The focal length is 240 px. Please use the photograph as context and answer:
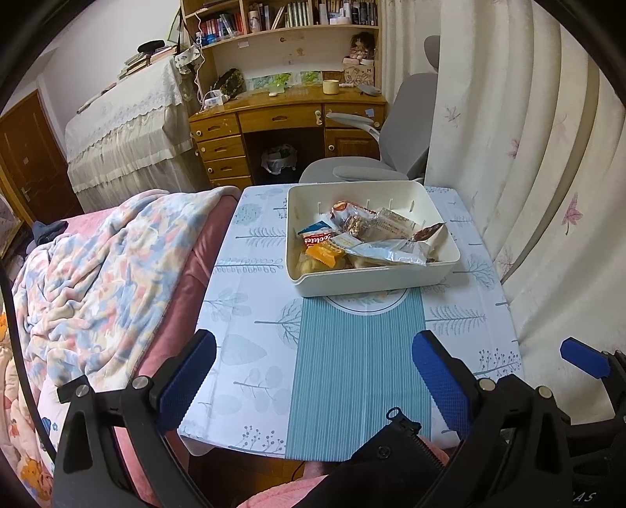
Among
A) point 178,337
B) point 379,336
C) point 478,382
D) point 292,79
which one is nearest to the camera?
point 478,382

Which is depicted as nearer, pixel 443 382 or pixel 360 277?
pixel 443 382

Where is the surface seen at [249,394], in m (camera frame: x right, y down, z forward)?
(-0.102, 0.213, 0.347)

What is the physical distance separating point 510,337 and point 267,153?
5.831 feet

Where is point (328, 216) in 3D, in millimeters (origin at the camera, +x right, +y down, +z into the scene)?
(41, -117, 574)

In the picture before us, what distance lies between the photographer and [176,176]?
4.485 feet

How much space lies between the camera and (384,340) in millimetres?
389

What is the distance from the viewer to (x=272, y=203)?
630 mm

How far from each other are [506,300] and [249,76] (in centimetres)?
195.0

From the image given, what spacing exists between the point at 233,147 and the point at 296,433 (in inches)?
58.98

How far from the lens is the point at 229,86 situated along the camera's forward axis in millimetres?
1240

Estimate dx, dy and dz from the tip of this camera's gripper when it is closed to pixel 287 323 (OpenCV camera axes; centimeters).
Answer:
(-4.3, 7.0, 29.2)

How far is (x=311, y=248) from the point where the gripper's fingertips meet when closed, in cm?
27.4

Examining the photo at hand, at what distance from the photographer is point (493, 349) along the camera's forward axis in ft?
1.133

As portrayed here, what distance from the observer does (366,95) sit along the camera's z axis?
1096mm

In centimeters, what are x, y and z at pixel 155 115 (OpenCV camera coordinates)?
(-99.4, -95.8, 106.8)

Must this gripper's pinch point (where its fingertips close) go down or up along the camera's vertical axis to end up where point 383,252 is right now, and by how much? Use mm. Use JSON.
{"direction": "up", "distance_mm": 55}

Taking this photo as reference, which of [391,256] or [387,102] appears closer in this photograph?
[391,256]

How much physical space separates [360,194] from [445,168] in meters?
0.318

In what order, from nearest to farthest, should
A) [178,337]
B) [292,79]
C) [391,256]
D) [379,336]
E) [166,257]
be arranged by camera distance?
[391,256] < [379,336] < [178,337] < [166,257] < [292,79]

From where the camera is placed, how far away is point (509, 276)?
407 mm

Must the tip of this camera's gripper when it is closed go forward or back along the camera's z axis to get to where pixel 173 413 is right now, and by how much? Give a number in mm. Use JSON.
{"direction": "back", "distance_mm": 63}

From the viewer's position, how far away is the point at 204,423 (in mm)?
313

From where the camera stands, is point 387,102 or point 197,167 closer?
point 387,102

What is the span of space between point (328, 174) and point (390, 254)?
783 mm

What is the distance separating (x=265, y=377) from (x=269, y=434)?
9.8 cm

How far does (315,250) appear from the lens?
15.54 inches
